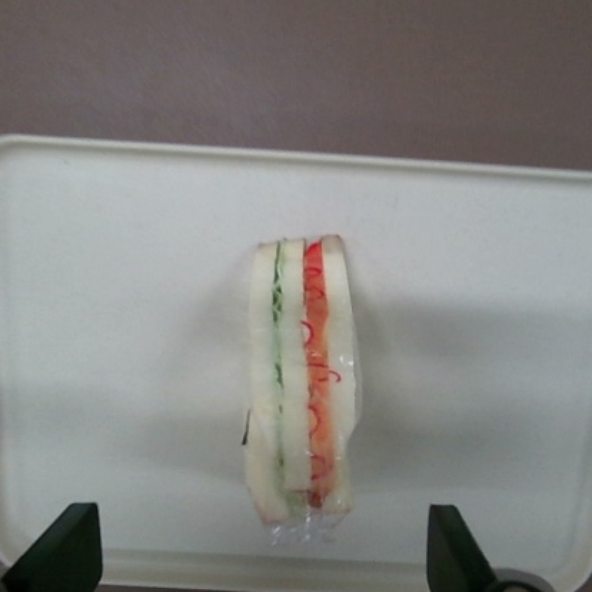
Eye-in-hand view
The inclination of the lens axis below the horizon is 80°.
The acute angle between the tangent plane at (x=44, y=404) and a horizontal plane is 0°.
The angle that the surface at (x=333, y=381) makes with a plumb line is 51°.
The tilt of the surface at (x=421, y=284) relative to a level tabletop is 0°.
